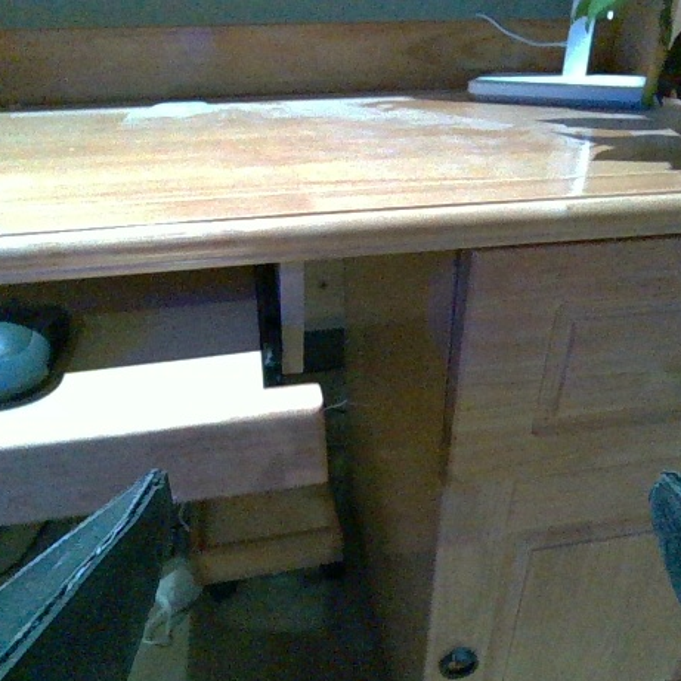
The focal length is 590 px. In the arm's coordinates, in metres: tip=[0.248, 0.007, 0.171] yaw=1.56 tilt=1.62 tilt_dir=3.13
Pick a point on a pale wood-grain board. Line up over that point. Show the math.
Pale wood-grain board: at (0, 198)
Where the gripper would land: (403, 583)
Gap right in the image ≈ -0.218 m
Gap up in the image ≈ 0.265 m
Image right, in the arm's axes = (cos(yaw), sin(yaw)) = (cos(1.56), sin(1.56)) = (0.011, 1.000)
Image up, in the arm's axes = (-sin(yaw), cos(yaw)) = (-1.000, 0.011)
Move = gap right × image right + gap up × image up = -0.218 × (0.011, 1.000) + 0.265 × (-1.000, 0.011) = (-0.267, -0.215) m
Target = tip + move = (0.248, 0.007) + (-0.267, -0.215) = (-0.019, -0.208) m
Distance to move = √((-0.267)² + (-0.215)²) = 0.343 m
Lined up before moving (within 0.02 m)? 0.343 ≥ 0.02, so no
